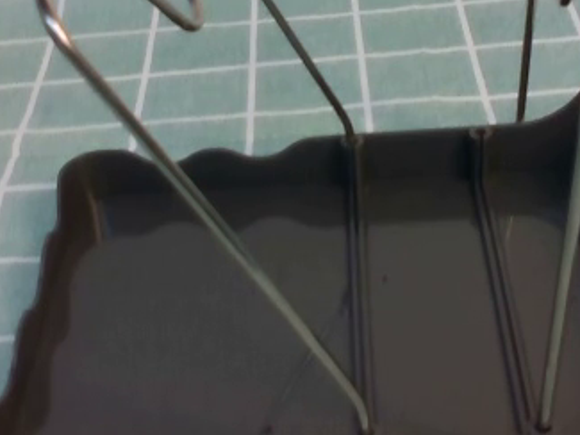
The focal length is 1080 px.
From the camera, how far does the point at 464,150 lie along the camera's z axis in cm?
46.7

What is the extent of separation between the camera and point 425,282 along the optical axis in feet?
1.434

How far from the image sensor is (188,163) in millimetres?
474

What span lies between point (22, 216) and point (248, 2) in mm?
199

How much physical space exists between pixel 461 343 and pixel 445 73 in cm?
18.5

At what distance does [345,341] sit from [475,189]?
0.099 metres

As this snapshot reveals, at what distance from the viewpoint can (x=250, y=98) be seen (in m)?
0.550

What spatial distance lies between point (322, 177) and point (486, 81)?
122 millimetres

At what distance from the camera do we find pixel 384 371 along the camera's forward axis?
405 mm

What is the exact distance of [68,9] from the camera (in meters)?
0.638

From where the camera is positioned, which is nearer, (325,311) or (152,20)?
(325,311)

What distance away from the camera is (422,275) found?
17.34 inches

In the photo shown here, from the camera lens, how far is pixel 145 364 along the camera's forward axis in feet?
1.400

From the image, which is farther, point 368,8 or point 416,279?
point 368,8

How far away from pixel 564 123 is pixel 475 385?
128 mm

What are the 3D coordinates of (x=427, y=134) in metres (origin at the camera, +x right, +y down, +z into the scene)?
(0.059, -0.036, 0.462)

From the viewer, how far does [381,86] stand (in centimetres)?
54.9

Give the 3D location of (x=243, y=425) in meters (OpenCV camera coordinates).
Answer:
(-0.017, 0.077, 0.400)

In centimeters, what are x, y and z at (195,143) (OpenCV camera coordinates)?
(-4.6, -3.6, 52.6)

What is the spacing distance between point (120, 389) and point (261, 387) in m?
0.055

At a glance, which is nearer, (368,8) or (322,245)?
(322,245)
